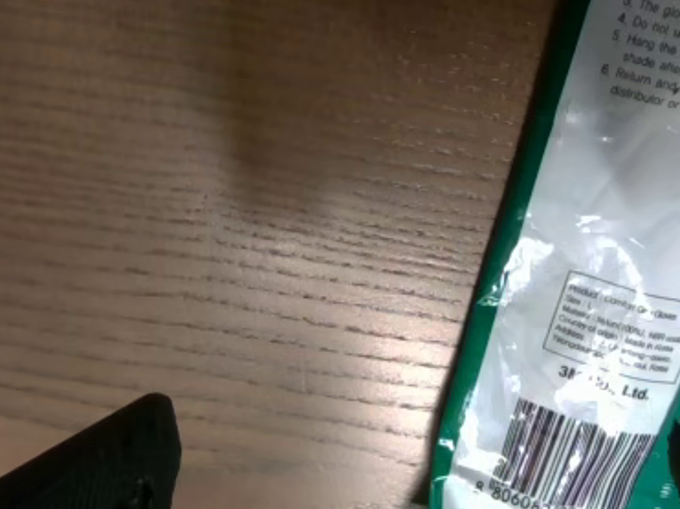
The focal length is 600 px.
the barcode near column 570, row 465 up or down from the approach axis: down
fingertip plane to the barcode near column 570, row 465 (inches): 1.5
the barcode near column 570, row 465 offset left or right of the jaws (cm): 3.9 right
